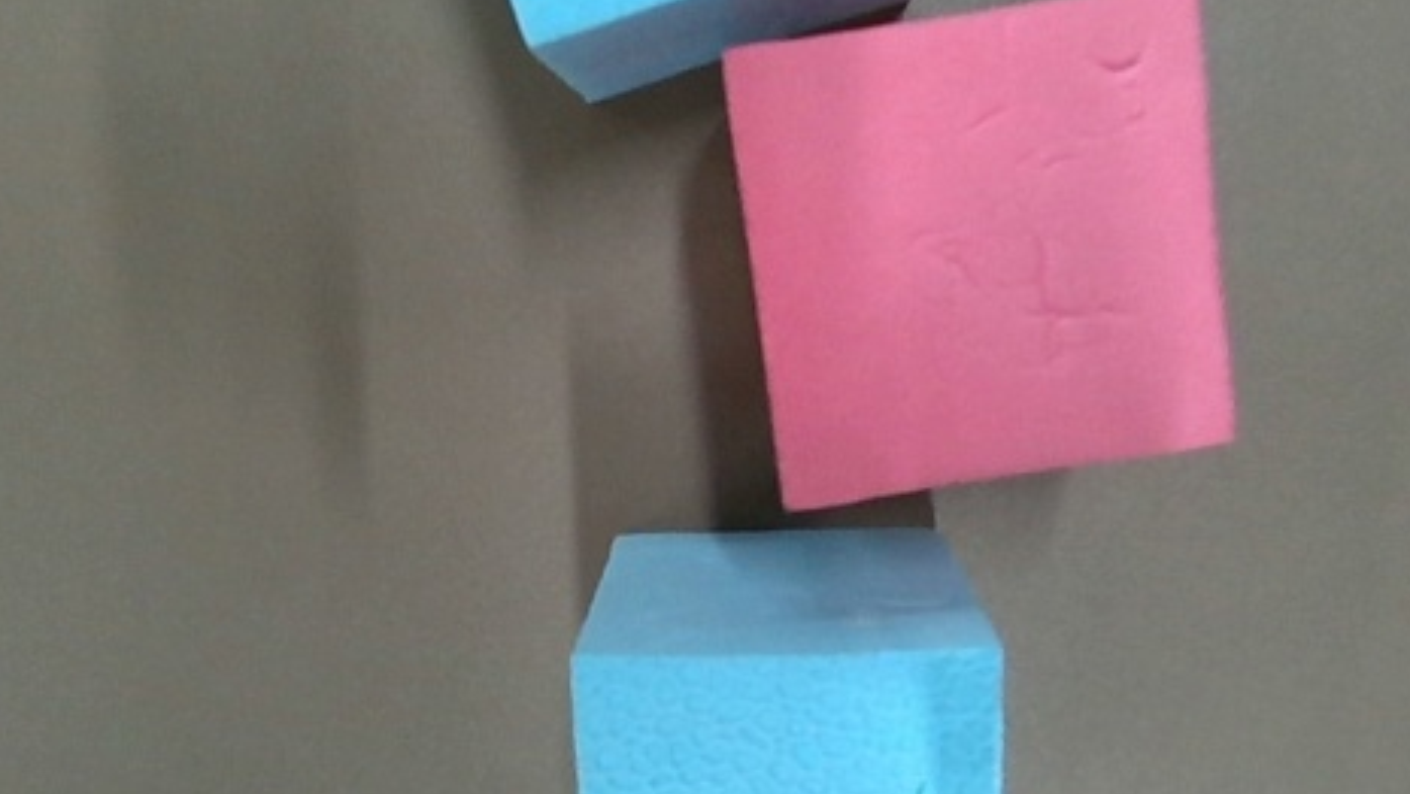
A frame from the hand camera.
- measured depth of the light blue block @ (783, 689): 6.3 in
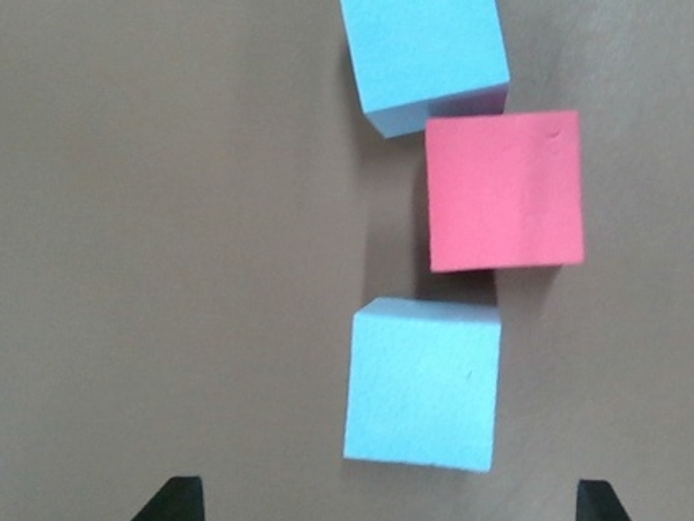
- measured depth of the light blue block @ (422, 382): 9.9 in
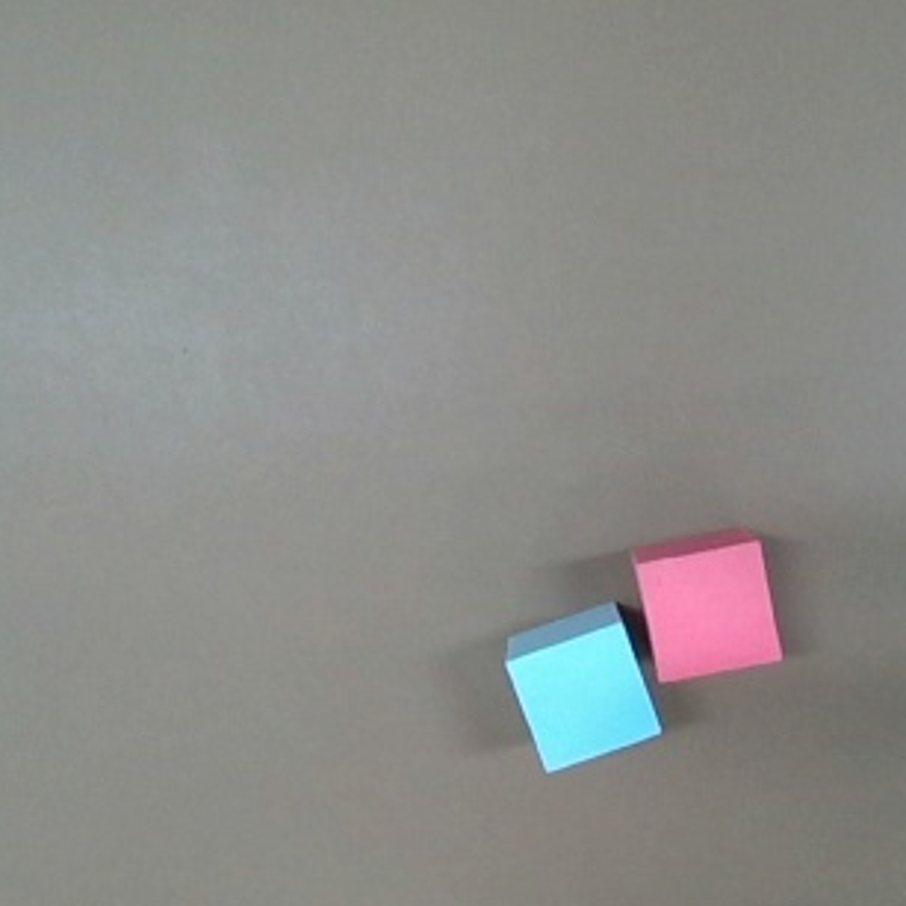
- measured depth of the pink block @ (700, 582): 21.5 in
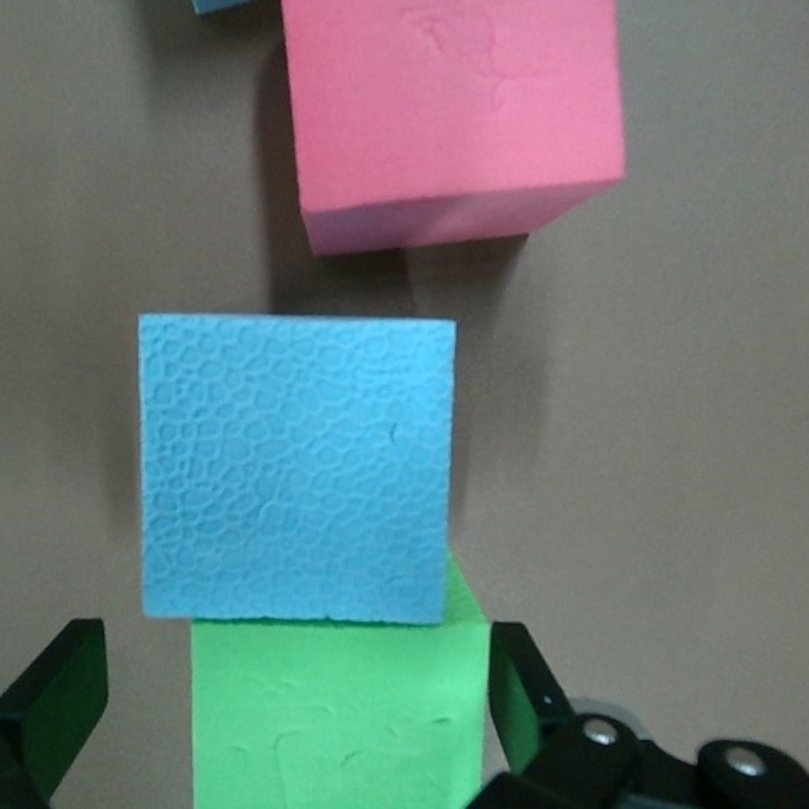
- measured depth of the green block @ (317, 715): 5.2 in
